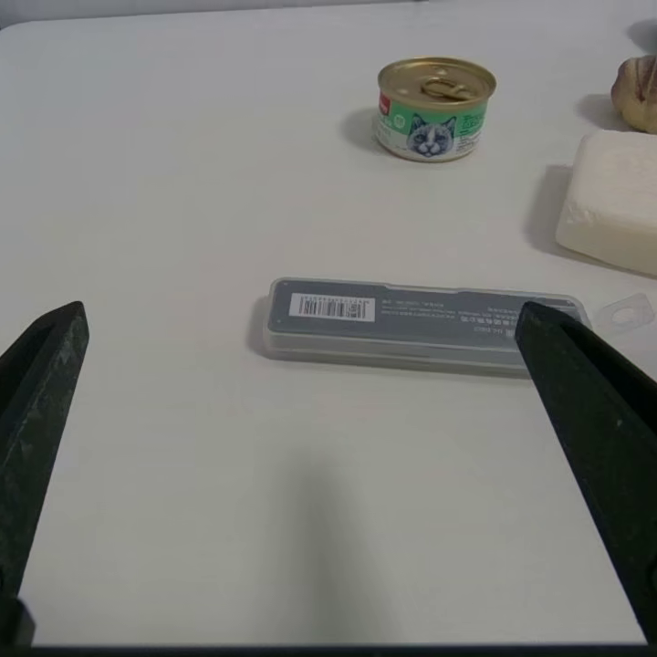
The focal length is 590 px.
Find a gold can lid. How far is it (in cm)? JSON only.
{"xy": [433, 83], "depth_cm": 33.4}
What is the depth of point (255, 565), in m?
0.178
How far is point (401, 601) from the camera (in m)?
0.168
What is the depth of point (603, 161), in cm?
27.9
